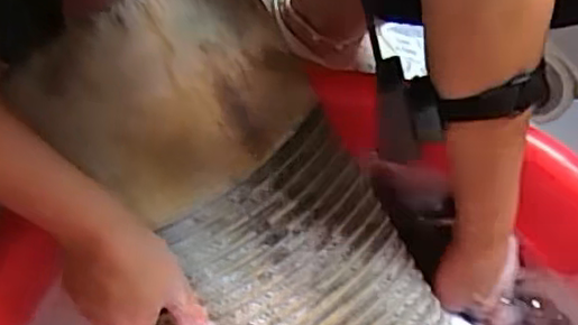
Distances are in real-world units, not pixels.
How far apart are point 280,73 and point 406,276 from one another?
18.1 cm

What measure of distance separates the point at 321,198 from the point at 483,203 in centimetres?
11.3

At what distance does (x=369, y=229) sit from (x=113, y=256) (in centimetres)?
19.4

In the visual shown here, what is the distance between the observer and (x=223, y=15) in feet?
1.742

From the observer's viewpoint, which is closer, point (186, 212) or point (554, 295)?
point (186, 212)

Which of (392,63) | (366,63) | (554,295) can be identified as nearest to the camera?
(392,63)

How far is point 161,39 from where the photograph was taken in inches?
20.49

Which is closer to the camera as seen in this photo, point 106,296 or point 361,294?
point 106,296

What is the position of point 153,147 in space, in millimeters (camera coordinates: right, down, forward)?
(-96, -10, 513)

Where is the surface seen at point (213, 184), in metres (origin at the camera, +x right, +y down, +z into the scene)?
(-0.054, 0.016, 0.523)

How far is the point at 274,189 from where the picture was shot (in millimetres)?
539

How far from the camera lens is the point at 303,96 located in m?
0.545

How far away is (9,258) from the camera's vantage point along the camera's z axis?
508mm

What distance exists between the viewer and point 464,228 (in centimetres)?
53.9

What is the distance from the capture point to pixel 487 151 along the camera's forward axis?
49.4 cm

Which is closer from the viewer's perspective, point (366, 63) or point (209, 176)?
point (209, 176)

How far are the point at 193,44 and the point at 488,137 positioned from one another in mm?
209

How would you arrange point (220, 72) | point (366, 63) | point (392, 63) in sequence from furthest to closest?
1. point (366, 63)
2. point (220, 72)
3. point (392, 63)

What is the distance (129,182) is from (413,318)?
9.46 inches

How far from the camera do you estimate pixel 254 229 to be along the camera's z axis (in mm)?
536

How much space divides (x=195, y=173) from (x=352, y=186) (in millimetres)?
119

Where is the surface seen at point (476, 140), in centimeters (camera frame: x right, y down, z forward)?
(12.0, -1.3, 49.0)

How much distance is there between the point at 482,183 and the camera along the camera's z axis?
51.1cm
